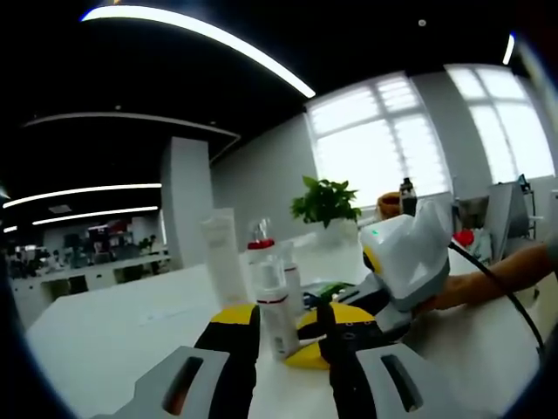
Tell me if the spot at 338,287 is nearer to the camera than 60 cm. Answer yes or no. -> yes
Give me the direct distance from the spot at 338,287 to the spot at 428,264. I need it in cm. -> Around 26.3 cm.
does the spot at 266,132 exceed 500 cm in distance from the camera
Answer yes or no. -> no
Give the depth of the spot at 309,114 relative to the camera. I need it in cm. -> Looks like 244.0 cm.
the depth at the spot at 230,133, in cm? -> Looks like 283.8 cm.
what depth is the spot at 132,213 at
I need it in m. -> Approximately 3.616 m.
